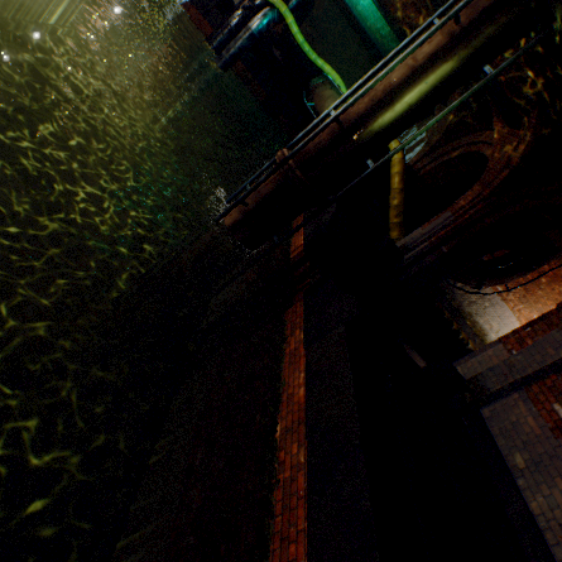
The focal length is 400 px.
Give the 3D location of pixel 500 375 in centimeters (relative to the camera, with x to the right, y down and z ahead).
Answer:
(319, 136, 599)

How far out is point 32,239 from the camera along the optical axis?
9240 mm

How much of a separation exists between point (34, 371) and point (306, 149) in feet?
20.5

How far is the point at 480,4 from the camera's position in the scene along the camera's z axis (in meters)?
5.75

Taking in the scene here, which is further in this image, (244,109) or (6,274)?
(244,109)

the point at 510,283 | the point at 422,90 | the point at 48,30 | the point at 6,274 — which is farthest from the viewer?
the point at 510,283

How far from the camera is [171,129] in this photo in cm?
1856

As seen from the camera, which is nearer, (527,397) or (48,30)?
(527,397)

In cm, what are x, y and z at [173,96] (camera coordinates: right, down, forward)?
(-550, -944, 2019)

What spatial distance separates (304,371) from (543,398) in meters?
3.20

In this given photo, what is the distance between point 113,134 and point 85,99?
5.24ft

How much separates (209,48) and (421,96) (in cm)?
1551

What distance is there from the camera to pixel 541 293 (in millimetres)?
16046

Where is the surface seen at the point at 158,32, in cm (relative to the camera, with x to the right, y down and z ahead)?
(-594, -1205, 1900)

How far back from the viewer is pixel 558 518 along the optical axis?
178 inches

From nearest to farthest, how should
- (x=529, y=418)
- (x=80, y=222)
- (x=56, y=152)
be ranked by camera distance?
1. (x=529, y=418)
2. (x=80, y=222)
3. (x=56, y=152)

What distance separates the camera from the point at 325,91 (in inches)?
520

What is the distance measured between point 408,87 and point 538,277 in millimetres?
11128

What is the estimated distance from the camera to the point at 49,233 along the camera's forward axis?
974 cm

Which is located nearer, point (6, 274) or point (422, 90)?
point (422, 90)

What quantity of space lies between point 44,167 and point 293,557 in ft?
37.2

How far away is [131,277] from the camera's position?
10.8 m

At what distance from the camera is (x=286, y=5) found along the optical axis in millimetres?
17432
